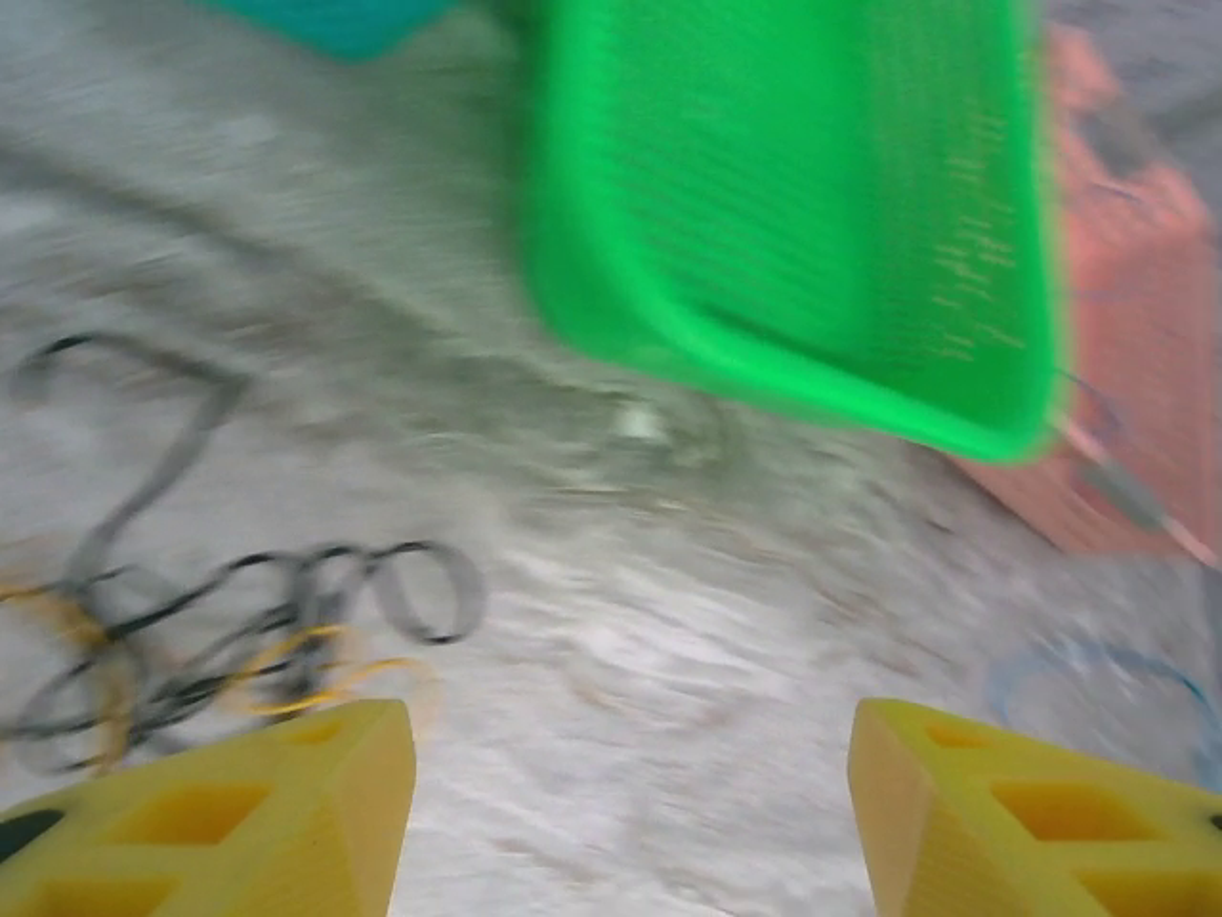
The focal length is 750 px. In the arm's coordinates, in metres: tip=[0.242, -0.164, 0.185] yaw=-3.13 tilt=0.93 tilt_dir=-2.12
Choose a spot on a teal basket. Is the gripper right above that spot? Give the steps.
Teal basket: at (354, 29)
Going straight down, the gripper lands at: (307, 710)
Offset right in the picture: about -0.019 m (measured in the arm's xy plane; from this camera angle, the point appears right of the landing spot)
Offset up in the picture: about 0.218 m
Picture right, in the arm's axes = (cos(yaw), sin(yaw)) = (cos(-3.13), sin(-3.13)) = (-1.000, -0.012)
Picture up, in the arm's axes = (-sin(yaw), cos(yaw)) = (0.012, -1.000)
Move = offset right * picture right + offset up * picture up = -0.019 * (-1.000, -0.012) + 0.218 * (0.012, -1.000) = (0.022, -0.218) m
Goal = tip + move = (0.242, -0.164) + (0.022, -0.218) = (0.264, -0.382) m
Distance to move = sqrt(0.022^2 + (-0.218)^2) = 0.219 m
Lined up (within 0.02 m)? 0.219 >= 0.02, so no
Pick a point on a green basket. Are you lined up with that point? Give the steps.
Green basket: at (787, 211)
Going straight down, the gripper lands at: (307, 710)
Offset right in the picture: about 0.211 m
Offset up in the picture: about 0.250 m
Picture right, in the arm's axes = (cos(yaw), sin(yaw)) = (cos(-3.13), sin(-3.13)) = (-1.000, -0.012)
Picture up, in the arm's axes = (-sin(yaw), cos(yaw)) = (0.012, -1.000)
Move = offset right * picture right + offset up * picture up = 0.211 * (-1.000, -0.012) + 0.250 * (0.012, -1.000) = (-0.208, -0.253) m
Goal = tip + move = (0.242, -0.164) + (-0.208, -0.253) = (0.034, -0.417) m
Distance to move = sqrt((-0.208)^2 + (-0.253)^2) = 0.328 m
Lined up (within 0.02 m)? 0.328 >= 0.02, so no
